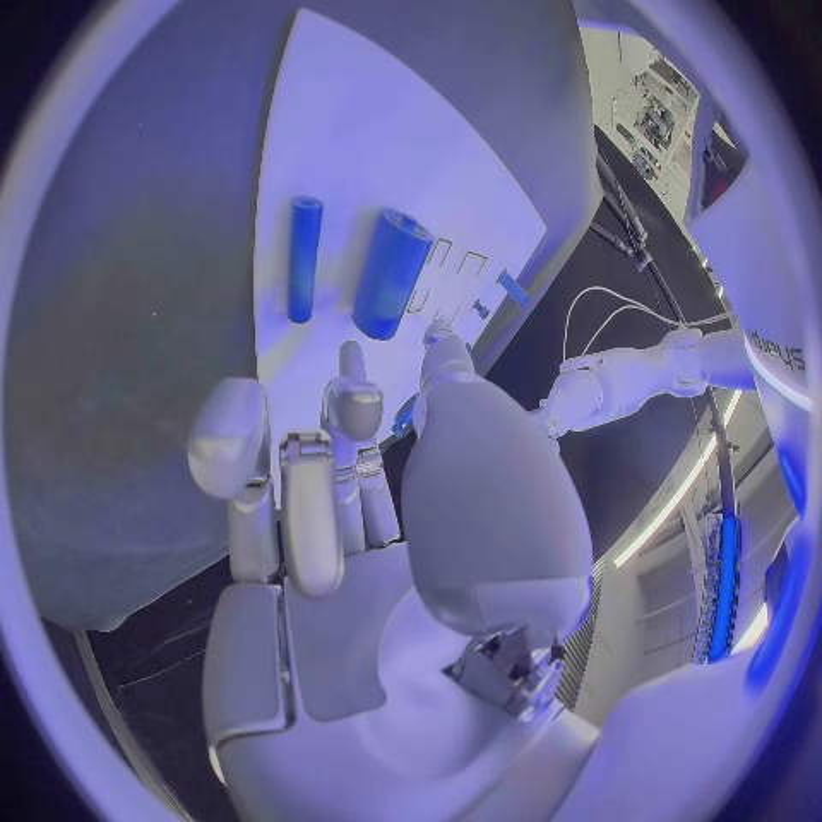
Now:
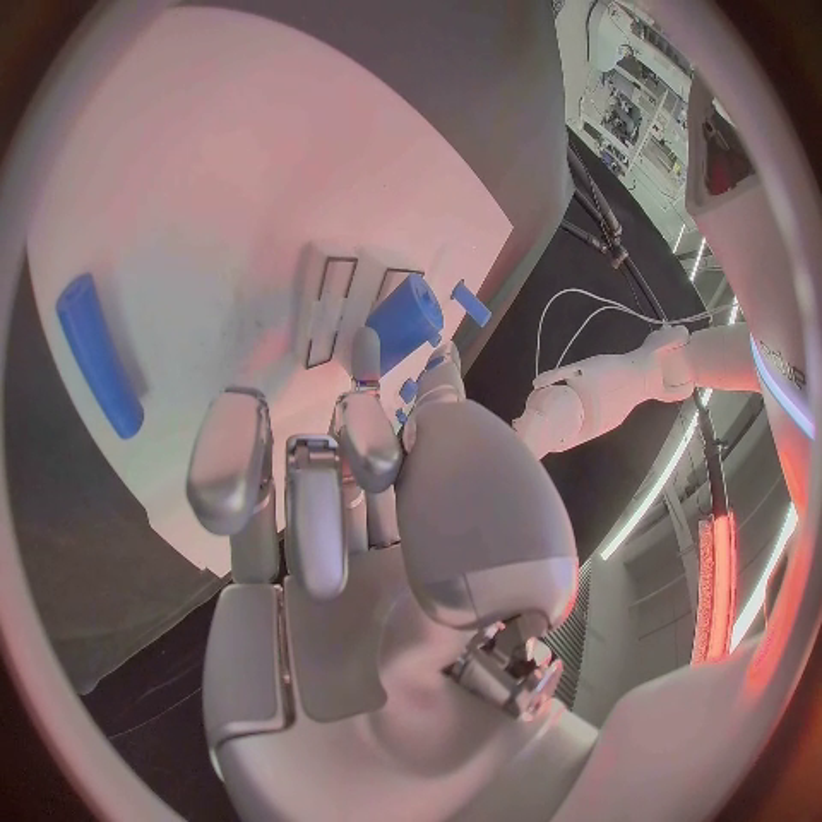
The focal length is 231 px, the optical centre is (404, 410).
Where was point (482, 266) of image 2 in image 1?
[521, 257]
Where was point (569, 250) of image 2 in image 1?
[597, 252]
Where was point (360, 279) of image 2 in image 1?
[451, 252]
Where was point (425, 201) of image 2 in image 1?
[489, 205]
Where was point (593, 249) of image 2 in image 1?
[620, 252]
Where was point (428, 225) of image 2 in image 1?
[489, 221]
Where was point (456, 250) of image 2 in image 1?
[504, 242]
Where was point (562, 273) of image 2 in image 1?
[590, 272]
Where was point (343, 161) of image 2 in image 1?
[451, 175]
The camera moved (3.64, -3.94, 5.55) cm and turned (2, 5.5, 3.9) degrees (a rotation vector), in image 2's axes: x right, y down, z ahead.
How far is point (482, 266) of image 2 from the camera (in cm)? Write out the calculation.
Same point in image 1: (521, 257)
Lens distortion: too large to triangulate
Estimated depth ≈ 25.5 cm
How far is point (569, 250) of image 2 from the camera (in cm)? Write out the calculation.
Same point in image 1: (597, 252)
Lens distortion: too large to triangulate
Estimated depth ≈ 51.9 cm
